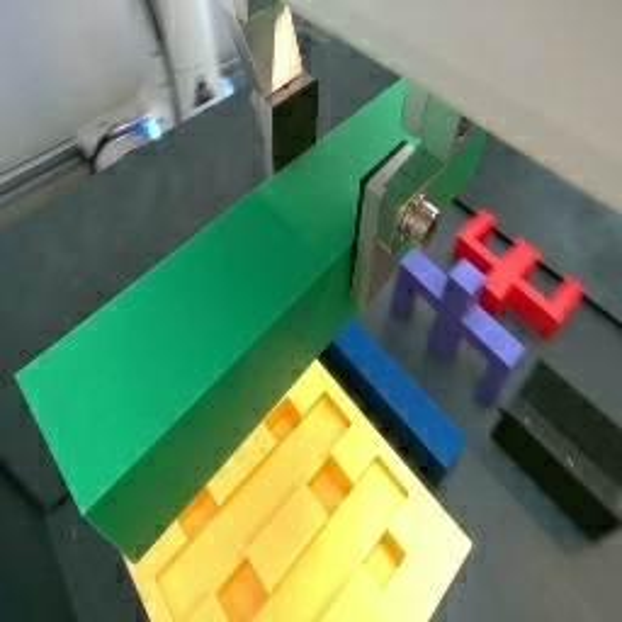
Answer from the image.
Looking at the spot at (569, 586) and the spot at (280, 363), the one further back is the spot at (569, 586).
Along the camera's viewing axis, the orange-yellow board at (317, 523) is 33.8 cm out.
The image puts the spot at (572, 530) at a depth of 38.3 cm.
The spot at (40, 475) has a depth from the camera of 38.8 cm.
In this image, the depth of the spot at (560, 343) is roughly 49.2 cm.
